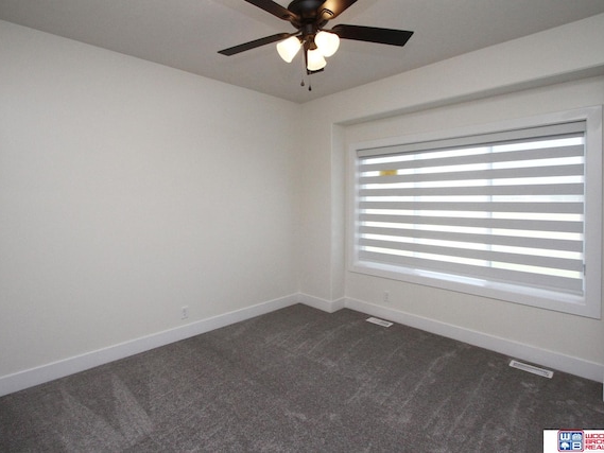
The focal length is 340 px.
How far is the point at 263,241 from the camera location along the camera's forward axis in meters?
4.28

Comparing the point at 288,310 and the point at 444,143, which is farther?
the point at 288,310

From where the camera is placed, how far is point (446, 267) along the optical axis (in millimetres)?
3717

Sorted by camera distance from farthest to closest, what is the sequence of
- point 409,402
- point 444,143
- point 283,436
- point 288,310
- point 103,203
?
point 288,310 → point 444,143 → point 103,203 → point 409,402 → point 283,436

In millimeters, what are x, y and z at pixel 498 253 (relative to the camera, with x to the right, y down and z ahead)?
(1911, 259, 3350)

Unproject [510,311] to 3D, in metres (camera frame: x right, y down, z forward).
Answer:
(1.93, 0.79, 3.19)

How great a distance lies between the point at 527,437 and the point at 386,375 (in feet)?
3.23

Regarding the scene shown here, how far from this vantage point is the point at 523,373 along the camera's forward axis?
286 cm

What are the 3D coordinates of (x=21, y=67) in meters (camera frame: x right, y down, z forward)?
(-2.12, -1.20, 2.48)

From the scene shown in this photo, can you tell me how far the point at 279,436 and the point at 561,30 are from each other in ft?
11.8

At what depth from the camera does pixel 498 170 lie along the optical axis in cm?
332

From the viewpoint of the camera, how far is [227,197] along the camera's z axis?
3856mm

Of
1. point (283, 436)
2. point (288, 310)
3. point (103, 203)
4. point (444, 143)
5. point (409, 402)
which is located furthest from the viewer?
point (288, 310)

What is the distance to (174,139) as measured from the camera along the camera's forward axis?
3.36 metres

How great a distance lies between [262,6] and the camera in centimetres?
173

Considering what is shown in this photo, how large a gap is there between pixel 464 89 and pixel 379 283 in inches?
90.0

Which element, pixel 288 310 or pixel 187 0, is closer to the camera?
pixel 187 0

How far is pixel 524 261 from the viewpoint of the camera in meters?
3.20

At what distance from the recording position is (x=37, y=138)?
2560 millimetres

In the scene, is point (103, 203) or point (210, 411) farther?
point (103, 203)

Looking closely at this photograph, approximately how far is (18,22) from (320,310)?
402 cm

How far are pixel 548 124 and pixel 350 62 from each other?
1811mm

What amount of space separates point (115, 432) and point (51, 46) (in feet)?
9.48
